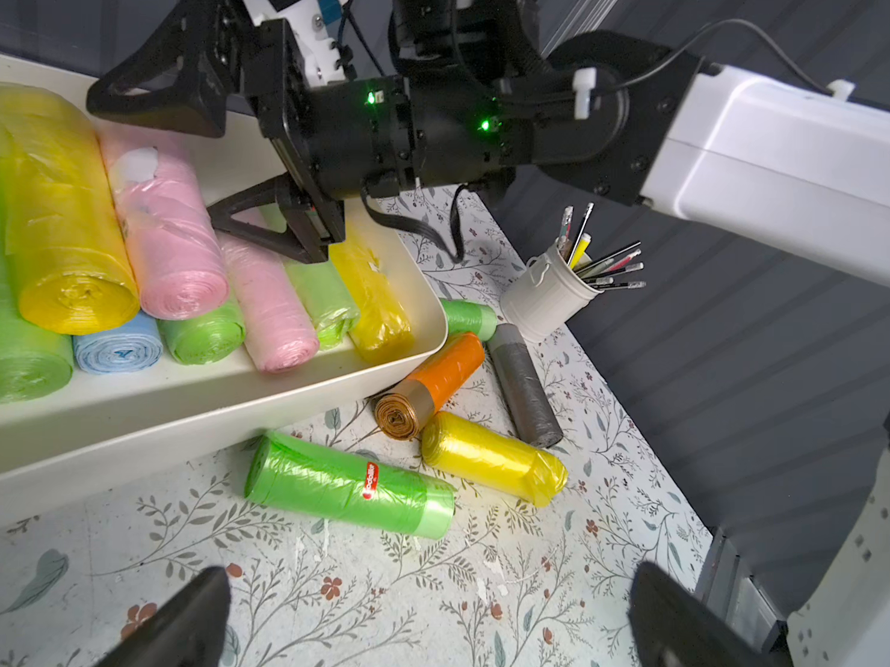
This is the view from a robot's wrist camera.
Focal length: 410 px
Relative to the yellow roll at [76, 287], which way is the green roll at [304, 477] in the photo: right or left?
Answer: right
is the yellow roll at [76, 287] down or up from the green roll at [304, 477] in the photo? one word answer
Answer: up
